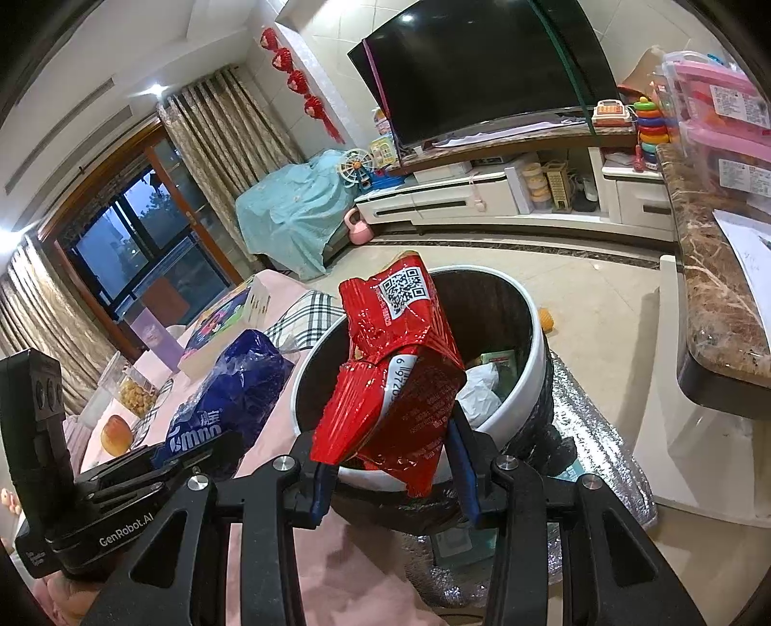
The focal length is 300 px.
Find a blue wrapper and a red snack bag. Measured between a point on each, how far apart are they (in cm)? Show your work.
Blue wrapper: pixel (236, 396), depth ≈ 14.8 cm
Red snack bag: pixel (403, 377), depth ≈ 8.1 cm
Difference in the image plane ≈ 9.3 cm
Depth difference = 14.8 - 8.1 = 6.7 cm
Total distance = sqrt(difference in the image plane^2 + depth difference^2) = sqrt(9.3^2 + 6.7^2) = 11.5 cm
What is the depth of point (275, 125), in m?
2.207
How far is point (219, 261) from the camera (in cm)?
247.3
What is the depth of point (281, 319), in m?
0.441
